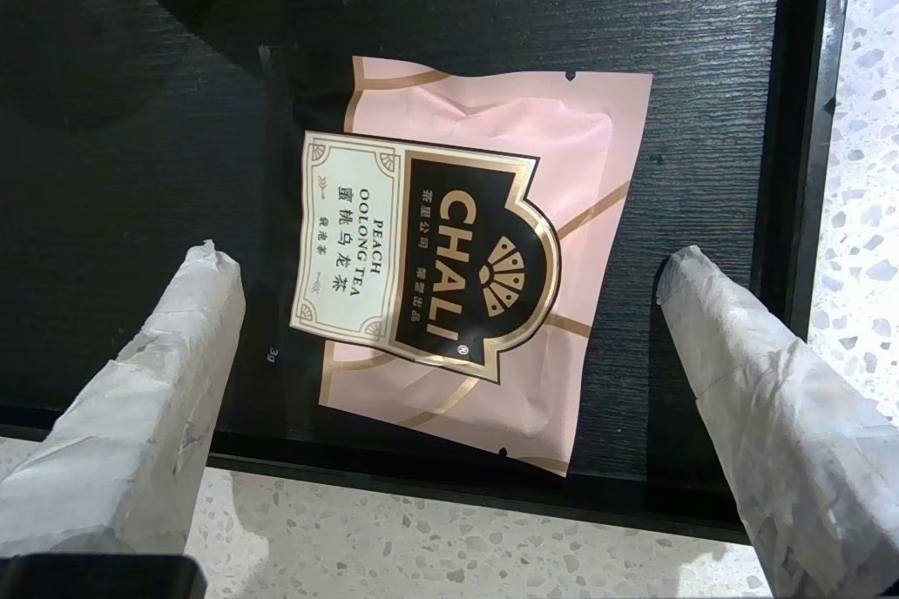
how wide would u say the pink-and-black tea sachet near (456,262) is
[1] 0.060 meters
[2] 0.087 meters
Answer: [2]
